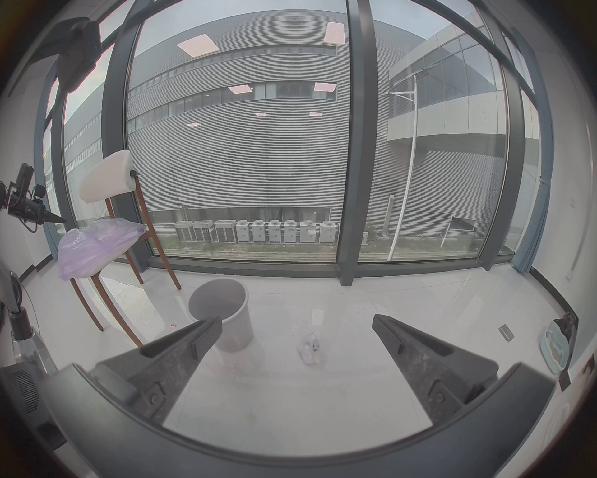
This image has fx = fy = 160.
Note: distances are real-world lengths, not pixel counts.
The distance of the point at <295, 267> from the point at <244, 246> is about 13.0 in.
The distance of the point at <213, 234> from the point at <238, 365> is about 28.2 in.
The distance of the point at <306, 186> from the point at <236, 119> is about 19.2 in.
